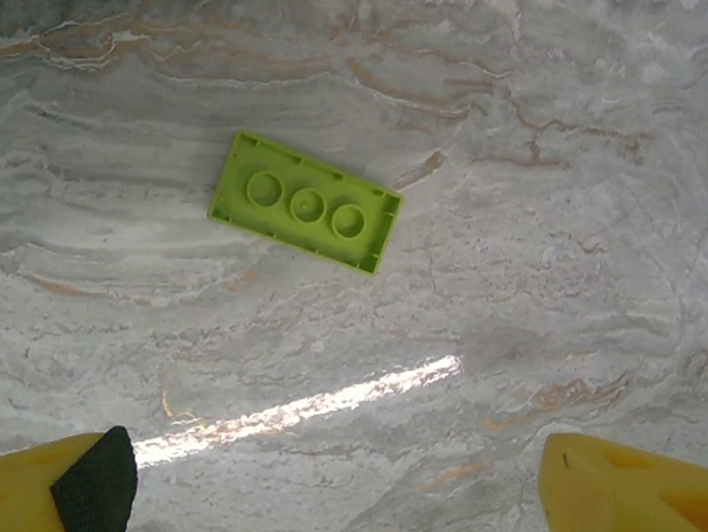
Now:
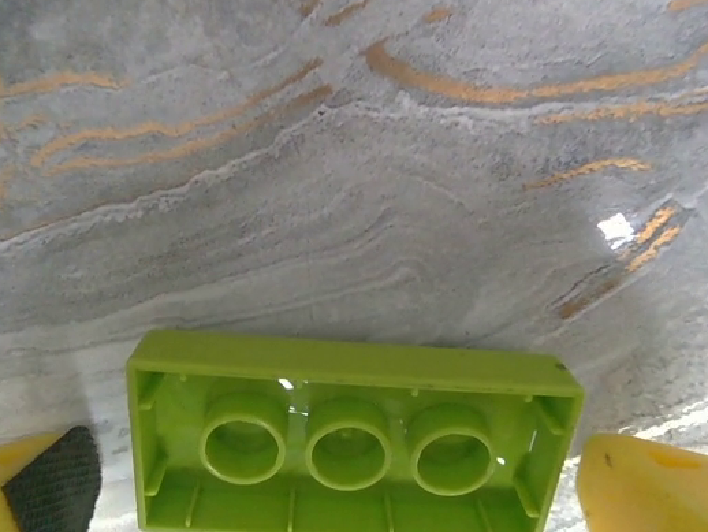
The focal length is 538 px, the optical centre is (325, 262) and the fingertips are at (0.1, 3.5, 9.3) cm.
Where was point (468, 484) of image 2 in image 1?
[352, 236]
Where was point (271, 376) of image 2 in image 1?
[289, 156]
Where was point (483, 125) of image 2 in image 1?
[380, 99]
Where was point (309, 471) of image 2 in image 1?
[291, 207]
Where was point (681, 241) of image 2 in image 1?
[441, 168]
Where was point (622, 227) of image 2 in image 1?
[422, 156]
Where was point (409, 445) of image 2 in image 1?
[332, 211]
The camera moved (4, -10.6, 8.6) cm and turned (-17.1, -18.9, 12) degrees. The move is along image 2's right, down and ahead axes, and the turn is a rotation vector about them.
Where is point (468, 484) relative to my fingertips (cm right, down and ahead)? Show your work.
Match in image 1: (352, 236)
Lens distortion: small
With the camera's turn undone = (352, 236) rotated by (17.1, 18.9, -12) degrees = (522, 32)
Shift in y = 32 − 484 = -452 px
Pixels from centre = 32 − 262 = -230 px
Depth = (focal length × move down − pixels from centre × move ahead) / shift = (538 × (-10.6) − (-230) × 8.6) / (-452) = (-5702.8 − (-1978)) / (-452) = -3724.8 / (-452) = 8.2 cm
Right of the camera = (x − centre x) × depth / focal length = (468 − 325) × 8.2 / 538 = 2.2 cm
Down from the camera = (y − centre y) × depth / focal length = (484 − 262) × 8.2 / 538 = 3.4 cm
Offset = (right, down, depth) − fingertips = (2.2, 3.4, 8.2) − (0.1, 3.5, 9.3) = (2.1, -0.1, -1.1) cm
Would the fingertips close on that exact spot? maybe
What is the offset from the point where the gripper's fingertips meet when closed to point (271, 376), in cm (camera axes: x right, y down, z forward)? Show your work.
Match in image 1: (289, 156)
Lens distortion: small
With the camera's turn undone = (289, 156) rotated by (17.1, 18.9, -12) degrees = (432, -41)
Shift in y = -41 − 376 = -417 px
Pixels from centre = -41 − 262 = -303 px
Depth = (focal length × move down − pixels from centre × move ahead) / shift = (538 × (-10.6) − (-303) × 8.6) / (-417) = (-5702.8 − (-2605.8)) / (-417) = -3097 / (-417) = 7.4 cm
Right of the camera = (x − centre x) × depth / focal length = (271 − 325) × 7.4 / 538 = -0.7 cm
Down from the camera = (y − centre y) × depth / focal length = (376 − 262) × 7.4 / 538 = 1.6 cm
Offset = (right, down, depth) − fingertips = (-0.7, 1.6, 7.4) − (0.1, 3.5, 9.3) = (-0.8, -1.9, -1.9) cm
Would the fingertips close on that exact spot? no
